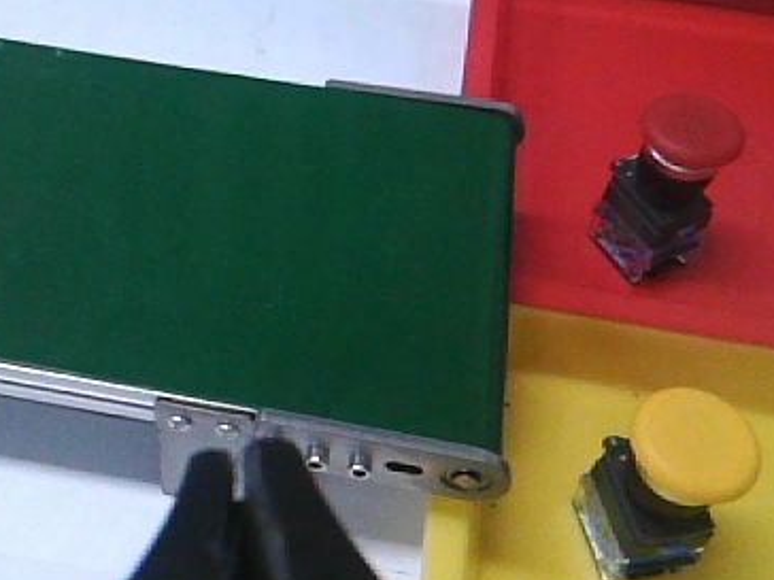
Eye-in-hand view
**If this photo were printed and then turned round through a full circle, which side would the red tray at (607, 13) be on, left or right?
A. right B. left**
A.

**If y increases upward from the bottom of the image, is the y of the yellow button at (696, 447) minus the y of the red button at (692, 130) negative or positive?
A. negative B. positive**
A.

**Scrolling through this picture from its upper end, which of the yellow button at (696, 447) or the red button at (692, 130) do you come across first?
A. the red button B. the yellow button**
A.

